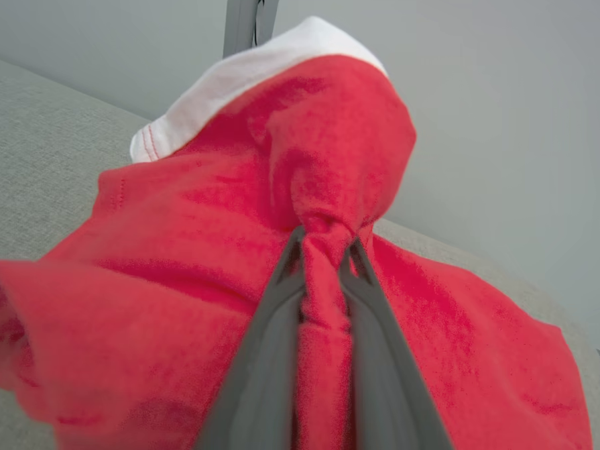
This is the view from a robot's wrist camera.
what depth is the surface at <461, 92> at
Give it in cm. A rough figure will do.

~42 centimetres.

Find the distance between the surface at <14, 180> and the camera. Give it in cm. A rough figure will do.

~20 centimetres.

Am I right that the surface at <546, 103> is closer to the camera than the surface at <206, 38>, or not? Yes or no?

Yes.

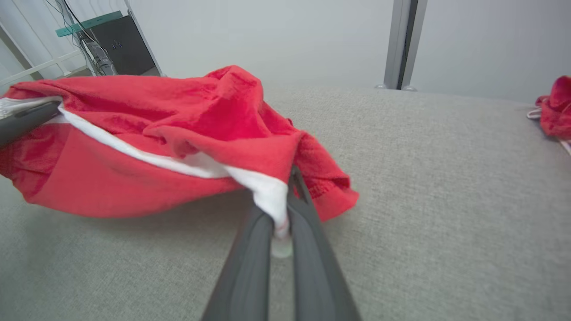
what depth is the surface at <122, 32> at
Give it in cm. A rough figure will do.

~174 centimetres.

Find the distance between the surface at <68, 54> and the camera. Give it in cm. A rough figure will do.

~207 centimetres.

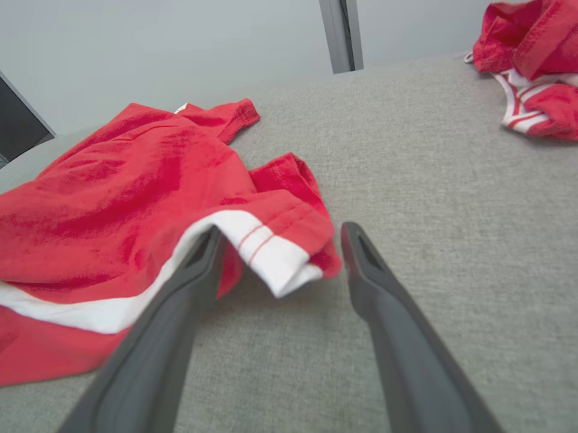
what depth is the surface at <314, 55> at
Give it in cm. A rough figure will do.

~61 centimetres.

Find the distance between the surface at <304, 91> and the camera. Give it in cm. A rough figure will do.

~32 centimetres.

